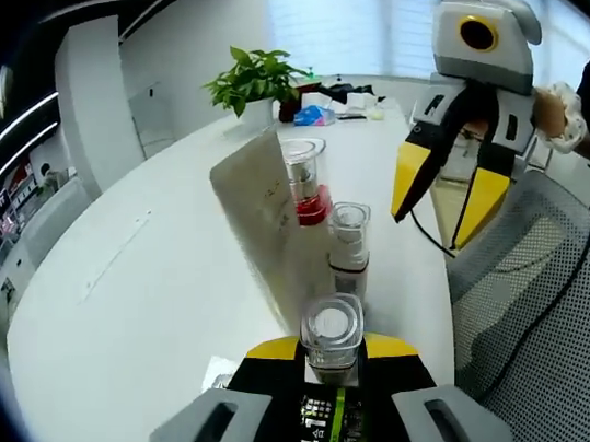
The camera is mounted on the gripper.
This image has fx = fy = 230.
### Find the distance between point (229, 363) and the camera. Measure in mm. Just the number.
188

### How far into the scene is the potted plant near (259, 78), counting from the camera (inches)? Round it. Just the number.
29

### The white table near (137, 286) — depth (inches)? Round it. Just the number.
11

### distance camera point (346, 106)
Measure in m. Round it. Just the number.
1.01

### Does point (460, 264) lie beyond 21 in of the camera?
No.

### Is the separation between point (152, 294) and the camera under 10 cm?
No.

